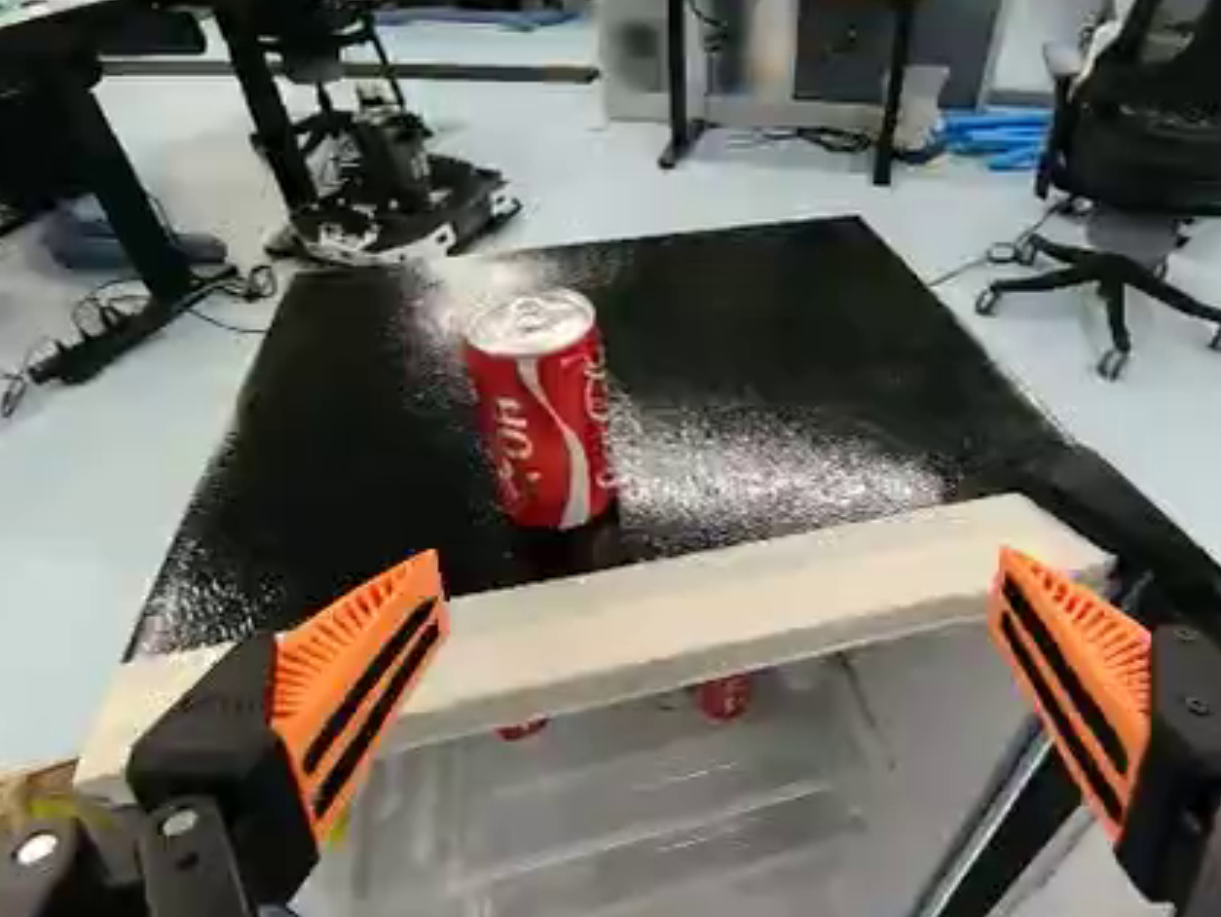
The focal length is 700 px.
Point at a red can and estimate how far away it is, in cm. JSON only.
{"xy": [530, 348], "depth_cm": 27.7}
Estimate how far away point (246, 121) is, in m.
3.340
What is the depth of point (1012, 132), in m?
2.902
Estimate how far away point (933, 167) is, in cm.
288.7
